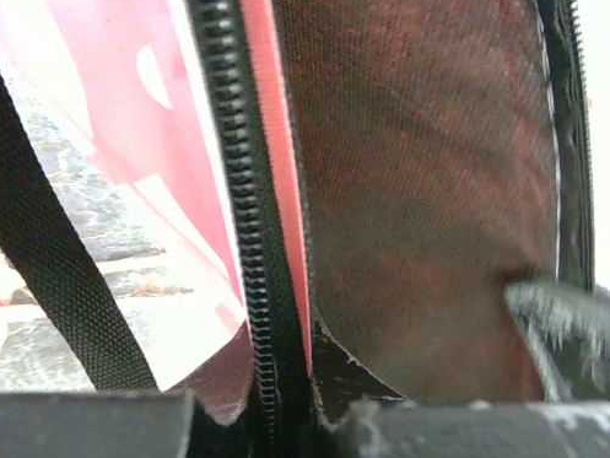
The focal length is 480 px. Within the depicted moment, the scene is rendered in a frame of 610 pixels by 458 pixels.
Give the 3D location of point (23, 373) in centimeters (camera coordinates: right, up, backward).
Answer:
(-17.1, -8.8, -28.2)

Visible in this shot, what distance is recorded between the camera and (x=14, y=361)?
27.9 cm

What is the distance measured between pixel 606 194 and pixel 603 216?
33 millimetres

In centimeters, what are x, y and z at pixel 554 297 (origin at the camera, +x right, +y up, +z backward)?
(7.1, -2.0, -13.7)

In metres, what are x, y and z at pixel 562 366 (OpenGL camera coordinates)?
(0.076, -0.041, -0.141)

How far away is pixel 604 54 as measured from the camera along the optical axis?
58.3cm

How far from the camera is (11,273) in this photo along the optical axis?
273 millimetres

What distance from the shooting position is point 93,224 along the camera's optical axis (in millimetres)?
305

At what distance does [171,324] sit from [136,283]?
0.041m

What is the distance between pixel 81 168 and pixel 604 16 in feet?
1.874

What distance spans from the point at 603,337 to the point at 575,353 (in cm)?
1.1

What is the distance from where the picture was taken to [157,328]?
13.14 inches

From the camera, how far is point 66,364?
0.975 feet

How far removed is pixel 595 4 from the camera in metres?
0.556

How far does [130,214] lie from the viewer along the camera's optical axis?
1.049ft

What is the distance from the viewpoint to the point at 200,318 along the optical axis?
354mm
